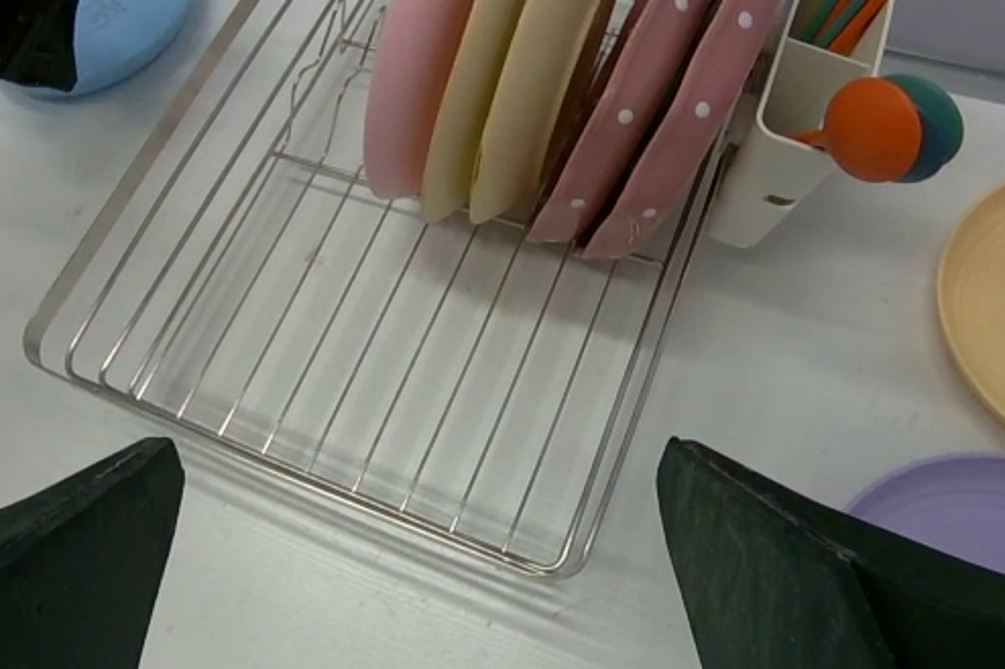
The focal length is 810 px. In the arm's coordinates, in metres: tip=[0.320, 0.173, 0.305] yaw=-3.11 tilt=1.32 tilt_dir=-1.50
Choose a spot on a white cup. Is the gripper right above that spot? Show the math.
White cup: pixel (798, 102)
Spot straight below the gripper: (508, 637)
Error right in the image ≈ 0.162 m
Error up in the image ≈ 0.233 m
Image right, in the arm's axes = (cos(yaw), sin(yaw)) = (cos(-3.11), sin(-3.11)) = (-1.000, -0.032)
Image up, in the arm's axes = (-sin(yaw), cos(yaw)) = (0.032, -1.000)
Move = error right × image right + error up × image up = 0.162 × (-1.000, -0.032) + 0.233 × (0.032, -1.000) = (-0.155, -0.238) m
Target = tip + move = (0.320, 0.173) + (-0.155, -0.238) = (0.165, -0.065) m
Length of the move = √((-0.155)² + (-0.238)²) = 0.284 m
Lined up (within 0.02 m)? 0.284 ≥ 0.02, so no
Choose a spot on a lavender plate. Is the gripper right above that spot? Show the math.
Lavender plate: pixel (973, 519)
Spot straight below the gripper: (508, 637)
Error right in the image ≈ 0.241 m
Error up in the image ≈ 0.051 m
Image right, in the arm's axes = (cos(yaw), sin(yaw)) = (cos(-3.11), sin(-3.11)) = (-1.000, -0.032)
Image up, in the arm's axes = (-sin(yaw), cos(yaw)) = (0.032, -1.000)
Move = error right × image right + error up × image up = 0.241 × (-1.000, -0.032) + 0.051 × (0.032, -1.000) = (-0.239, -0.059) m
Target = tip + move = (0.320, 0.173) + (-0.239, -0.059) = (0.081, 0.114) m
Length of the move = √((-0.239)² + (-0.059)²) = 0.246 m
Lined up (within 0.02 m)? 0.246 ≥ 0.02, so no
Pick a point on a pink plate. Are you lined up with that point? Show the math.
Pink plate: pixel (432, 21)
Spot straight below the gripper: (508, 637)
Error right in the image ≈ -0.010 m
Error up in the image ≈ 0.243 m
Image right, in the arm's axes = (cos(yaw), sin(yaw)) = (cos(-3.11), sin(-3.11)) = (-1.000, -0.032)
Image up, in the arm's axes = (-sin(yaw), cos(yaw)) = (0.032, -1.000)
Move = error right × image right + error up × image up = -0.010 × (-1.000, -0.032) + 0.243 × (0.032, -1.000) = (0.018, -0.243) m
Target = tip + move = (0.320, 0.173) + (0.018, -0.243) = (0.338, -0.070) m
Length of the move = √(0.018² + (-0.243)²) = 0.244 m
Lined up (within 0.02 m)? 0.244 ≥ 0.02, so no
